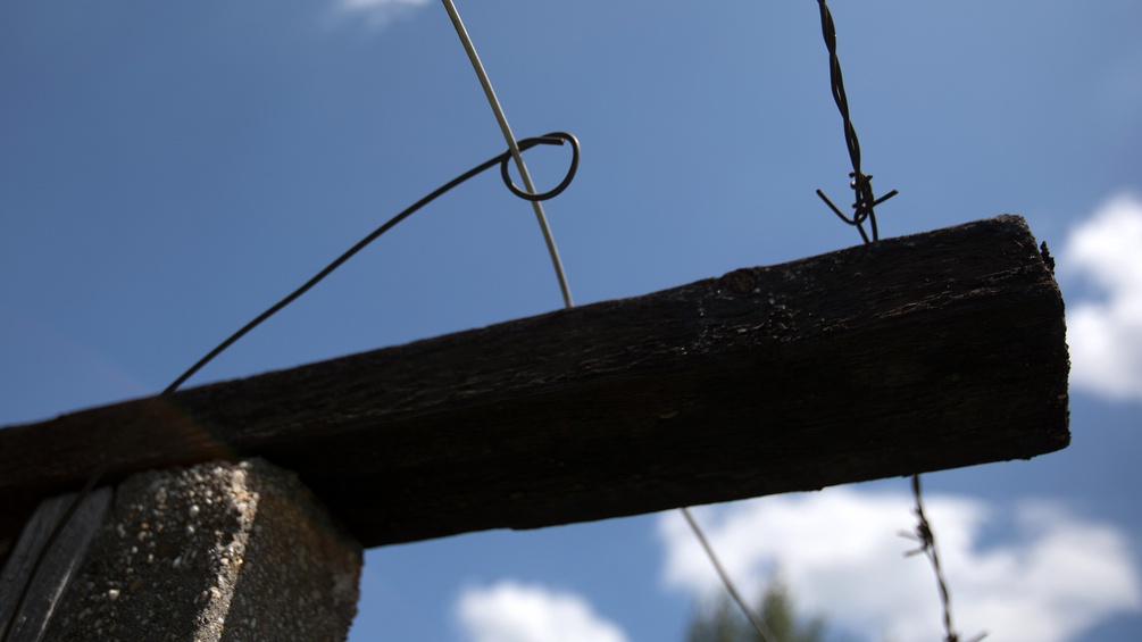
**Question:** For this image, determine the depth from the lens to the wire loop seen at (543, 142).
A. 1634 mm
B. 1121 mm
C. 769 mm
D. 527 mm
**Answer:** D.

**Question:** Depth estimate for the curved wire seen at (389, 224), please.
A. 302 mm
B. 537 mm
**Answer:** B.

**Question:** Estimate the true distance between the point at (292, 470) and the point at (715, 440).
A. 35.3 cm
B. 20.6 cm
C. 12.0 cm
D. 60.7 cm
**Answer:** B.

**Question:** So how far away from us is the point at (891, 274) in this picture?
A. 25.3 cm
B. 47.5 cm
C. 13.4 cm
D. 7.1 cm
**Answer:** B.

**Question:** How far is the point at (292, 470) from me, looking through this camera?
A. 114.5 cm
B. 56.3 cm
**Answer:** B.

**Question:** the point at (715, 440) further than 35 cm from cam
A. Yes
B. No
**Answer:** A.

